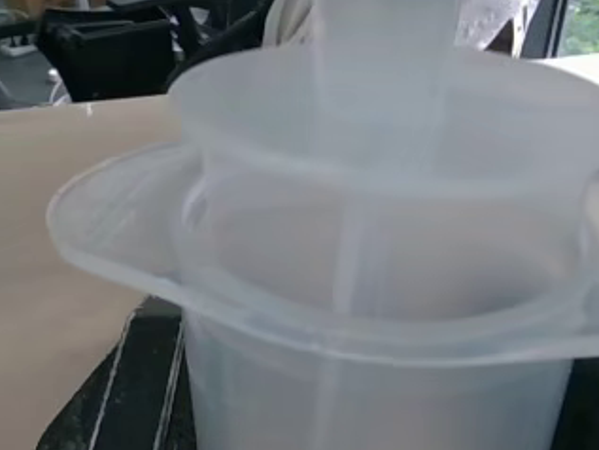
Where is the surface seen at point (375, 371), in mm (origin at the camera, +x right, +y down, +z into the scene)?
(6, 12, 60)

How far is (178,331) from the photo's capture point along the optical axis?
7.3cm

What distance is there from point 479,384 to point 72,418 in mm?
36

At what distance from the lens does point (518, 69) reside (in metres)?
0.084

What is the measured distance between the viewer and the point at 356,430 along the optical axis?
6.4 cm

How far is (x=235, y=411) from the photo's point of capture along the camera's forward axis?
6.7cm

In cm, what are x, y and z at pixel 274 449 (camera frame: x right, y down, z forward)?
(-0.2, 2.0, 6.7)

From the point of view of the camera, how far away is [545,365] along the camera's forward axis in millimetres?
65

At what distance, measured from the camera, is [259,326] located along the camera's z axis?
61 millimetres

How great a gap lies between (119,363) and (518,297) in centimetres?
3.7

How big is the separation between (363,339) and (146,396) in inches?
0.83

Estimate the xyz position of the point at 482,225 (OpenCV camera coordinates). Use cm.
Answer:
(1.6, 0.0, 6.5)

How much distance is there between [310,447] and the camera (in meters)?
0.065

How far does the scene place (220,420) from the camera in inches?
2.70

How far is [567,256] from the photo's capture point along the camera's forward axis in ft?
0.226
